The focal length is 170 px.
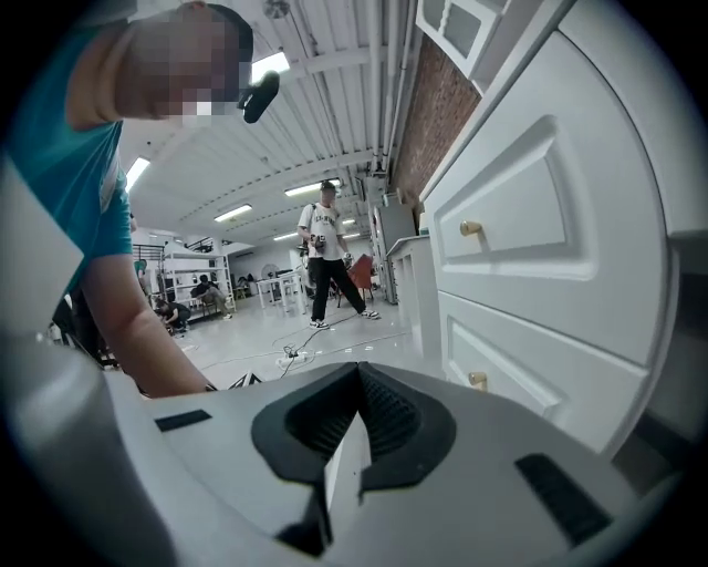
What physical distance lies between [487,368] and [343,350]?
1243 mm

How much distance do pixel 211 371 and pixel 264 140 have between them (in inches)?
127.76

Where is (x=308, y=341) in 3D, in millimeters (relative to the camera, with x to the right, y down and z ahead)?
(-494, 566, 1618)

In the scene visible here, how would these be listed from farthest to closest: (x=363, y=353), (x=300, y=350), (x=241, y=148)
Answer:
(x=241, y=148) → (x=300, y=350) → (x=363, y=353)

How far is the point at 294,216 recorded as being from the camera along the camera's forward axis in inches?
172.47

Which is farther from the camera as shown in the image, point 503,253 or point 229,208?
point 229,208

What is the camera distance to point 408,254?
1014mm

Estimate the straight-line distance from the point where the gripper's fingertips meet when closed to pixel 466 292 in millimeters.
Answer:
243

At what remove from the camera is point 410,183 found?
2269 millimetres

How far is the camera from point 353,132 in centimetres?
224.0

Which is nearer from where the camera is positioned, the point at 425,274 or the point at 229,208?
the point at 425,274

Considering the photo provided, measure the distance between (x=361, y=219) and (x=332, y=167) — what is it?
1735 mm

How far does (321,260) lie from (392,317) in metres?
1.078

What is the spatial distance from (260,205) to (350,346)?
13.861 feet

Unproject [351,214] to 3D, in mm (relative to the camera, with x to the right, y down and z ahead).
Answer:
(-155, -1975, 4411)

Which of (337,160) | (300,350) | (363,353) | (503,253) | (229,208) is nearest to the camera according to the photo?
(503,253)

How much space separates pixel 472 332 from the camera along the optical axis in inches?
9.78

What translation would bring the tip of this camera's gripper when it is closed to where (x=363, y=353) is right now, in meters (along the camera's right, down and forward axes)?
(0.057, 0.466, 1.121)

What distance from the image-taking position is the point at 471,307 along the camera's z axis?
23.8 cm

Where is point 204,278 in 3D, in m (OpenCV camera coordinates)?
(-4.184, -0.202, 3.659)

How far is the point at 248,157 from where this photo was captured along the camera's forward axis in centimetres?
226.3

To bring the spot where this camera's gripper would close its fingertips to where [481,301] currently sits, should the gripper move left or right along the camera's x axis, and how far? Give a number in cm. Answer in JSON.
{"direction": "right", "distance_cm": 18.7}

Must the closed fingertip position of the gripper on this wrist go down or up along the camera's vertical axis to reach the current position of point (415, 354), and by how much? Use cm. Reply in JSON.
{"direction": "down", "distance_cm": 42.2}

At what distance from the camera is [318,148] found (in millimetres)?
2532

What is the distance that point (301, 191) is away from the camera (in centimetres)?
324.6

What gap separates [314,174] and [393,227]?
214.8 cm

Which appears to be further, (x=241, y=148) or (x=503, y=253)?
(x=241, y=148)
